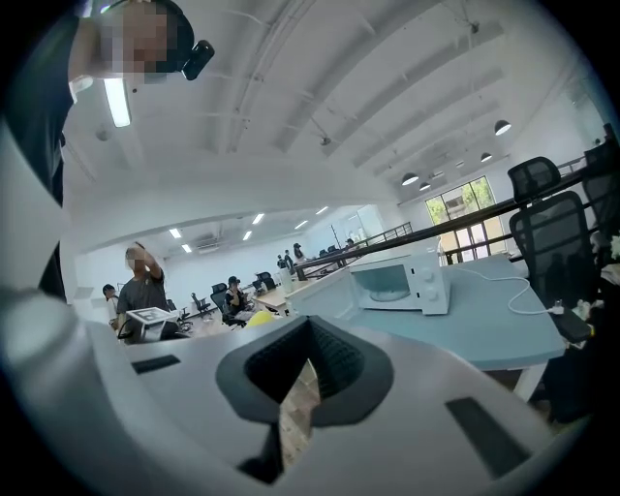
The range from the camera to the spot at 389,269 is 2.6 ft.
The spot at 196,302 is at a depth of 15.4 ft.
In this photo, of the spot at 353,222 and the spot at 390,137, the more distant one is the spot at 353,222.
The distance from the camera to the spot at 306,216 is 18.1 ft.
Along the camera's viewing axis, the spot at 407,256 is 1.6 ft out.
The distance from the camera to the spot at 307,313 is 1.9 ft.
